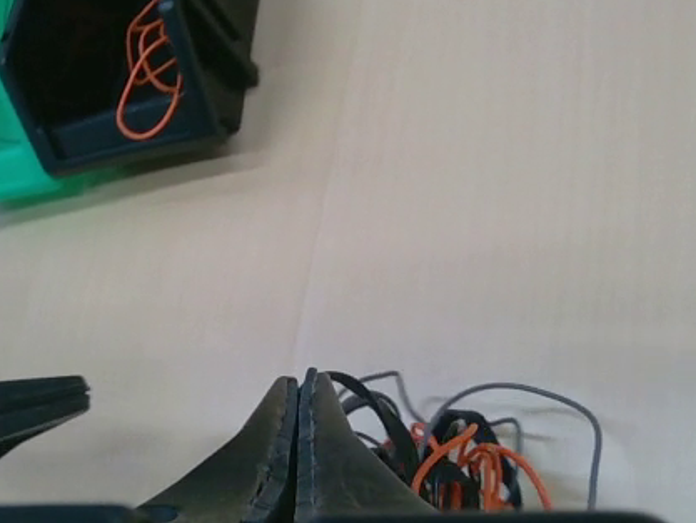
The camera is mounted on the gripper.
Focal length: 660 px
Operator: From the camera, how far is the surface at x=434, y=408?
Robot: It's about 248 mm away.
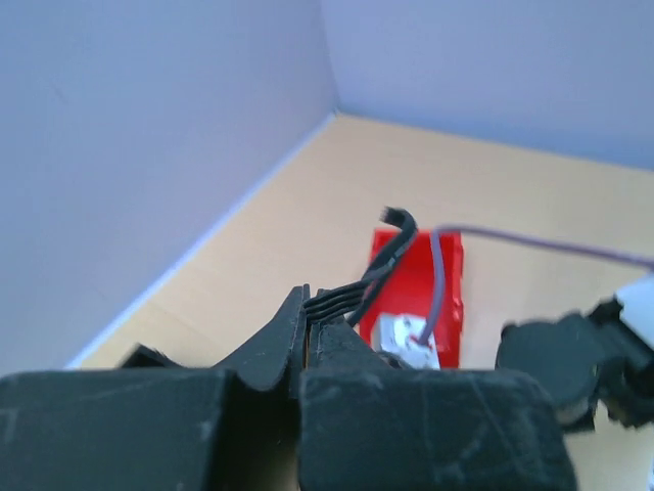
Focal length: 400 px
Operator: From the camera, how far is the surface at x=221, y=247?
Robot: It's about 731 mm away.
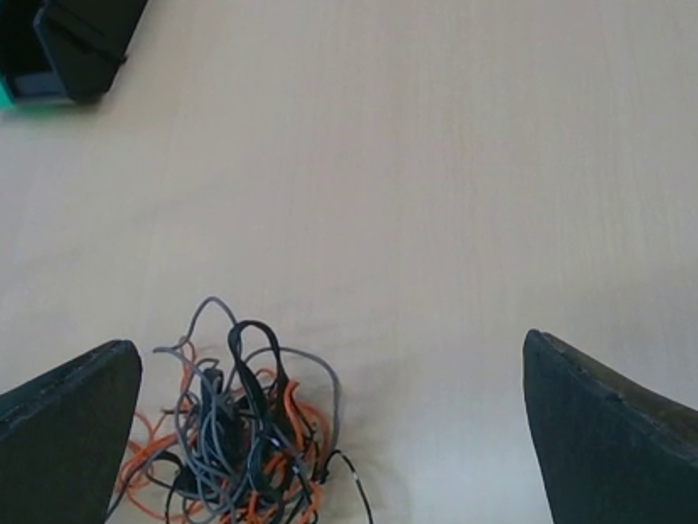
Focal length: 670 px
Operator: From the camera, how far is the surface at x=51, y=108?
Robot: It's about 653 mm away.
